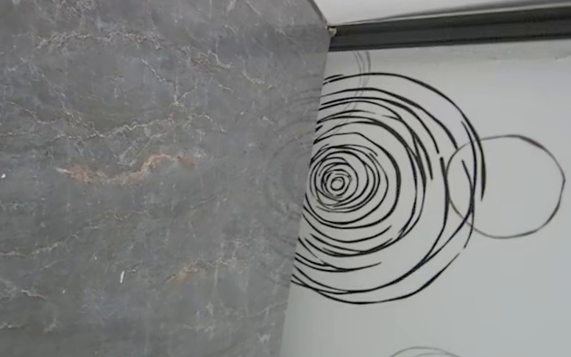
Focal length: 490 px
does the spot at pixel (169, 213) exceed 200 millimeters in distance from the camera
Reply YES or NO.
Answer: YES.
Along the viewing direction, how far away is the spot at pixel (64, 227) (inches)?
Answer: About 13.0 inches.
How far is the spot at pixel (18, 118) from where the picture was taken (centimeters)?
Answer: About 28.2 centimeters.
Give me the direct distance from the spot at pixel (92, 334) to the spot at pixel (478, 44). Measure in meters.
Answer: About 0.635 meters.
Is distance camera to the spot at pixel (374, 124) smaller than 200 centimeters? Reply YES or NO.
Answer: YES.
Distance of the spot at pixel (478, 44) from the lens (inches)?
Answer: About 30.5 inches.
